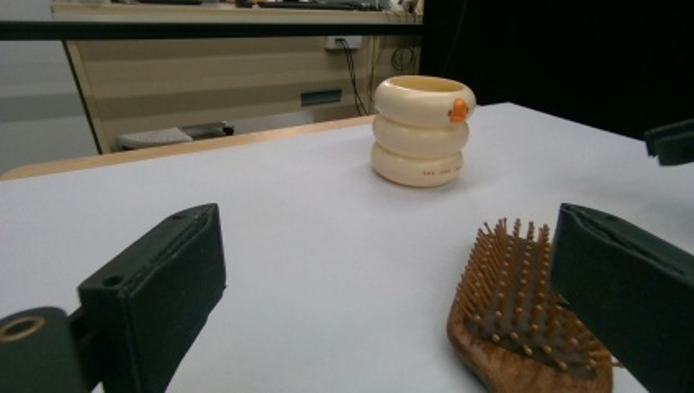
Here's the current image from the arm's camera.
Along the camera's viewing axis, the surface at (135, 187) is 351 mm out.
A string stretched from the surface at (511, 125) to the surface at (229, 205) would measure 486 mm.
The z-distance from the camera to the surface at (229, 205) is 330 mm.
The z-distance from the camera to the surface at (511, 125) is 594 mm.
The photo places the surface at (301, 310) at a depth of 222 mm.
Depth-wise, of the surface at (233, 84) and the surface at (374, 154), the nearer is the surface at (374, 154).
Seen from the camera, the surface at (56, 267) lies at a depth of 244 mm.
